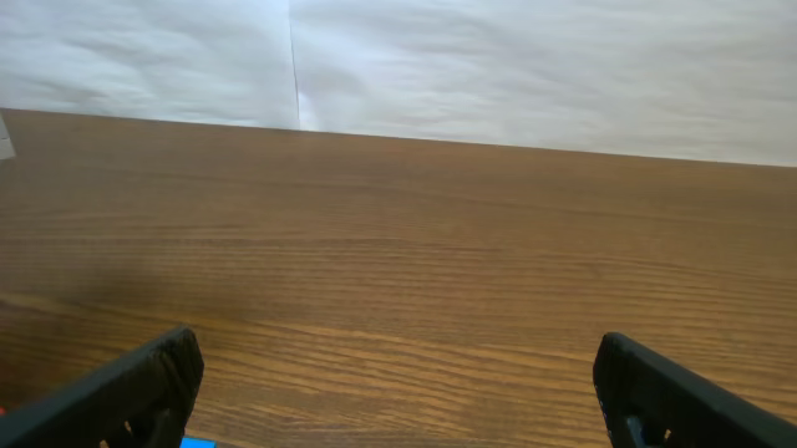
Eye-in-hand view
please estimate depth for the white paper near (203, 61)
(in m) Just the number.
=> 0.602
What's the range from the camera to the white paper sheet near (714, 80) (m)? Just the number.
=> 0.535
